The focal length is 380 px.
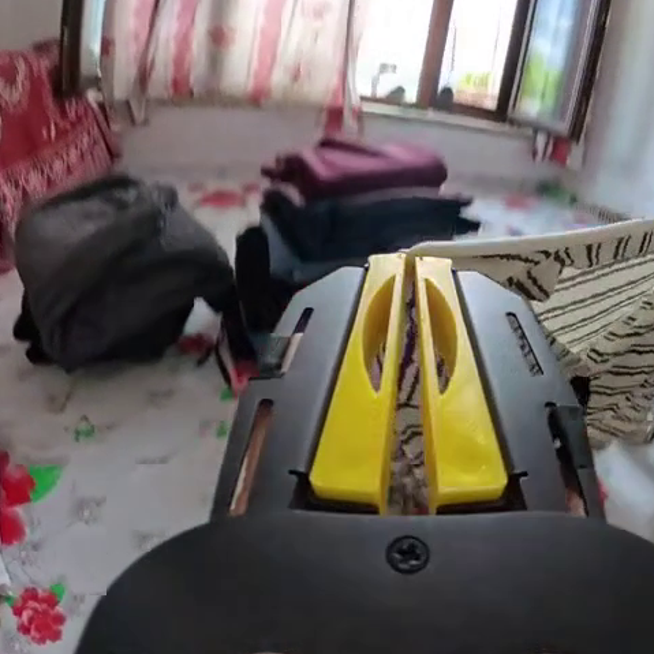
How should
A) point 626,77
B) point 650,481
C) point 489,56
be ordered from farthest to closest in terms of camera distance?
point 489,56 > point 626,77 > point 650,481

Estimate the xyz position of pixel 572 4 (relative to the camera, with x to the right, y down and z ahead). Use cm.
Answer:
(139.9, -191.6, 142.4)

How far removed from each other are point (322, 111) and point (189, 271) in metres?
1.456

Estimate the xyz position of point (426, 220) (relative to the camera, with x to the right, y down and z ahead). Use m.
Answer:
(0.179, -0.194, 0.665)

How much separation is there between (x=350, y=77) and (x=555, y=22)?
1.431m

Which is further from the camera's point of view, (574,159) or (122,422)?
(574,159)

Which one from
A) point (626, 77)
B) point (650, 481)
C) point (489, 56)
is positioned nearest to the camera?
point (650, 481)

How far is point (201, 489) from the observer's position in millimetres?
557

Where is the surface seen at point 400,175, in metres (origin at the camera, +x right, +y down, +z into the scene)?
(0.128, -0.273, 0.650)

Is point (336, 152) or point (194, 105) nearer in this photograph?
point (336, 152)

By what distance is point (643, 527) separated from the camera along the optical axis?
434 millimetres

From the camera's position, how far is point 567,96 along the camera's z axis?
5.571 ft

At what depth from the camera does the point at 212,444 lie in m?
0.627

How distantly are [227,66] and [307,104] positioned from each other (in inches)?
17.60

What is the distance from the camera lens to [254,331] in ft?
2.448

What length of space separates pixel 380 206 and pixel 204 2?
5.358ft

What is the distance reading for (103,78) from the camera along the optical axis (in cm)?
145.7

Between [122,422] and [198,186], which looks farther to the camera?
[198,186]

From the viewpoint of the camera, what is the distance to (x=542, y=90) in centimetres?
184.4

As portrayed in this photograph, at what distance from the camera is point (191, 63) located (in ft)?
5.005

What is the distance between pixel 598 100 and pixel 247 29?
210.3 centimetres

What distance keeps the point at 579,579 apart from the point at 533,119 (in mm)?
2578

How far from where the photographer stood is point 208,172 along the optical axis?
1.804 meters
